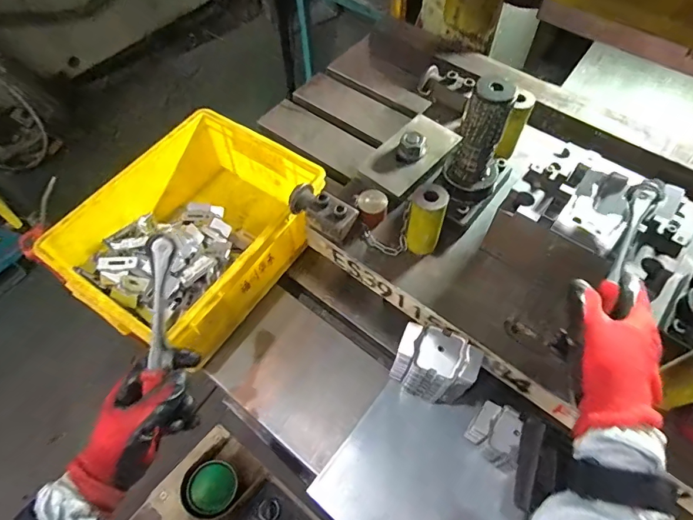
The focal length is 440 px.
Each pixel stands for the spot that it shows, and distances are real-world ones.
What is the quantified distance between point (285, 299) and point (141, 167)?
305mm

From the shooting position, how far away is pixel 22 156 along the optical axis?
2188 mm

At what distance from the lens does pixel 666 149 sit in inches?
29.34

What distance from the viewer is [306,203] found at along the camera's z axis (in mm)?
590

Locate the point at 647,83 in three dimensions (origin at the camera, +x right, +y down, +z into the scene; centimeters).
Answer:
(70.5, -41.4, 103.0)

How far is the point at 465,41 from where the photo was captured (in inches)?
37.19

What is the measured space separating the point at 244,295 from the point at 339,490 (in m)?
0.297

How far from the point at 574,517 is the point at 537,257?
0.274 m

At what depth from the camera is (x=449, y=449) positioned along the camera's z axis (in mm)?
569

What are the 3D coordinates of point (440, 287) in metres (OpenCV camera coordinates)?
(0.116, 0.034, 0.545)

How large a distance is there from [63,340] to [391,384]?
1.597 meters

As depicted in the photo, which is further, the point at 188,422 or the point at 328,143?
the point at 328,143

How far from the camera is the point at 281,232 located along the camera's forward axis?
63.2 centimetres

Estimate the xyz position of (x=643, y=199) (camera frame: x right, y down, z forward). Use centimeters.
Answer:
(29.5, -6.1, 43.7)

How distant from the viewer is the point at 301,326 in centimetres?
67.0

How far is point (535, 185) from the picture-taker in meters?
0.505

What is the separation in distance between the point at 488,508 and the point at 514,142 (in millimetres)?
486

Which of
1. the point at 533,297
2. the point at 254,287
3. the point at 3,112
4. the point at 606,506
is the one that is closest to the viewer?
the point at 606,506

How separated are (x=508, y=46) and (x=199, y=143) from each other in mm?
710

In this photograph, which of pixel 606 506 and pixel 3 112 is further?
pixel 3 112

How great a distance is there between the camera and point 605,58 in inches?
41.60

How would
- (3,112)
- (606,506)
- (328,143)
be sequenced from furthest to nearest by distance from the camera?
(3,112) → (328,143) → (606,506)

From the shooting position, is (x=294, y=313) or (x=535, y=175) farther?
(x=294, y=313)
